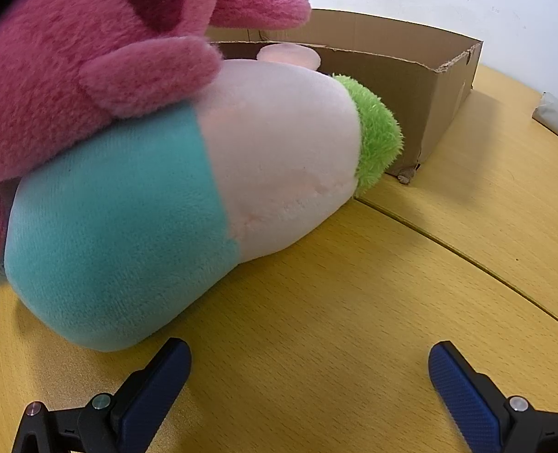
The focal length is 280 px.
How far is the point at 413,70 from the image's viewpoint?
5.16 inches

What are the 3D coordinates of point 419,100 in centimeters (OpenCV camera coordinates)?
(8.1, -7.8, 14.1)

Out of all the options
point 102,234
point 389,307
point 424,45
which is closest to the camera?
point 102,234

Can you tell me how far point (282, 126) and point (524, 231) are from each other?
17.6cm

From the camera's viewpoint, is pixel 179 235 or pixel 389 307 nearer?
pixel 179 235

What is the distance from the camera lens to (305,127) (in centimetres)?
9.2

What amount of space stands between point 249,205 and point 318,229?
0.229 feet

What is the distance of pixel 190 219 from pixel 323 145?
5.2 centimetres

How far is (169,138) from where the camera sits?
0.243 feet

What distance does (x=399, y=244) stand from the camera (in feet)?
0.466

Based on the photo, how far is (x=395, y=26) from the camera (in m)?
0.347

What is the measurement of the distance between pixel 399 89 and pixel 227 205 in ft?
0.424

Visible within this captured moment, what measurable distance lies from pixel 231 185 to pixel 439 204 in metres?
0.139

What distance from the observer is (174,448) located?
8.3cm

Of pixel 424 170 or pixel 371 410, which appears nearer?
pixel 371 410

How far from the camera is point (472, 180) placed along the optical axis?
17.7 cm

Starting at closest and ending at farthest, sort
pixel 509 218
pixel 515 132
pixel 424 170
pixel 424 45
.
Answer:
1. pixel 509 218
2. pixel 424 170
3. pixel 515 132
4. pixel 424 45

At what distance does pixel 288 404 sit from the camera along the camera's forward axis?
0.094m

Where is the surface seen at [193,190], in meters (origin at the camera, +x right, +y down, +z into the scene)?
(-0.025, -0.011, 0.079)

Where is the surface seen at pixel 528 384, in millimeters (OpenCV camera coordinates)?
(118, 72, 78)

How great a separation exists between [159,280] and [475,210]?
185 millimetres

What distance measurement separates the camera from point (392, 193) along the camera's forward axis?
0.555 feet
